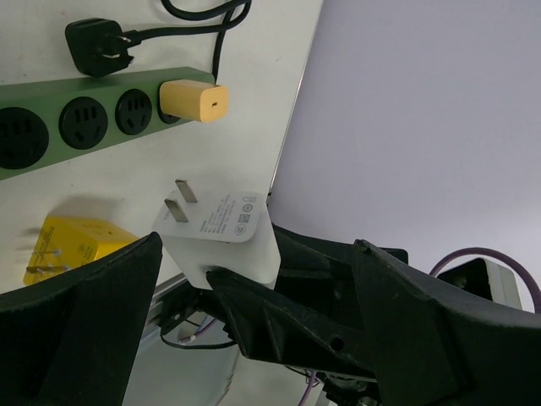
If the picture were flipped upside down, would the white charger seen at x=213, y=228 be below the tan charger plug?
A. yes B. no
B. no

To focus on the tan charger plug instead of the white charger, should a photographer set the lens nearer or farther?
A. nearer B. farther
B. farther

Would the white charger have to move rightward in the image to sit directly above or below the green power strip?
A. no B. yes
A. no

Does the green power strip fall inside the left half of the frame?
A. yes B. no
A. yes

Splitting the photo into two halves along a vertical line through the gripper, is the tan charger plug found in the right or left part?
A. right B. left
B. left

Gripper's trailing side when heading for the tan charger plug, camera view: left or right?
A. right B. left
A. right

